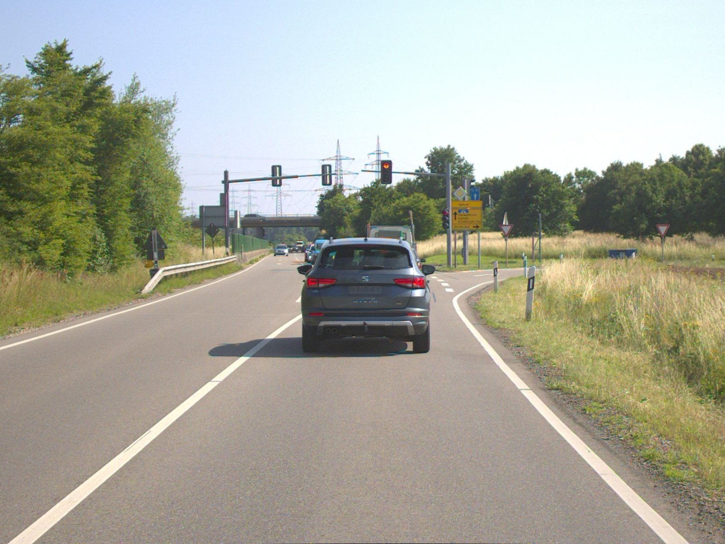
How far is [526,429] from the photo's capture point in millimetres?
12976

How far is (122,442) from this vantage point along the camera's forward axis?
38.7 feet

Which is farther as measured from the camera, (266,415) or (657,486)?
(266,415)

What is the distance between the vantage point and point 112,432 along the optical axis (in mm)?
12452

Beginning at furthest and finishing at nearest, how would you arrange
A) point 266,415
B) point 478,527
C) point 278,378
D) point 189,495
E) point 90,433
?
point 278,378
point 266,415
point 90,433
point 189,495
point 478,527

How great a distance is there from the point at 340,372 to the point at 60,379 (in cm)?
323

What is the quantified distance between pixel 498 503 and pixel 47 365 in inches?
427

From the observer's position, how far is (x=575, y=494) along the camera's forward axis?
9544mm

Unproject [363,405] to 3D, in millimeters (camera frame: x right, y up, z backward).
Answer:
(5, -1250, -14674)

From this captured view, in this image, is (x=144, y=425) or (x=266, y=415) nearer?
(x=144, y=425)

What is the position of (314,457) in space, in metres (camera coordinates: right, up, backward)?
(-0.34, -1.33, -11.17)

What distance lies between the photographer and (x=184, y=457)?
36.2ft

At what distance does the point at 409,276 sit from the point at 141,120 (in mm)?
37457

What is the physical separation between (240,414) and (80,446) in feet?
7.66

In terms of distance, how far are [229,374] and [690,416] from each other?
5983mm

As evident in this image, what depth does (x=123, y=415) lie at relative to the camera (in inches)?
537

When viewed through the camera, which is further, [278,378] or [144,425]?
[278,378]

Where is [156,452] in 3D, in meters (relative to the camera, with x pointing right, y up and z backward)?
(-1.50, -1.30, -11.30)

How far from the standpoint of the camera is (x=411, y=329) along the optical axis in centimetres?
2069

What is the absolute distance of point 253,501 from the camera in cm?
912

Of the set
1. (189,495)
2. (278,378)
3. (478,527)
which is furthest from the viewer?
(278,378)

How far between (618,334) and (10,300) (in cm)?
1227

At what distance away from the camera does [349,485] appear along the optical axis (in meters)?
9.86
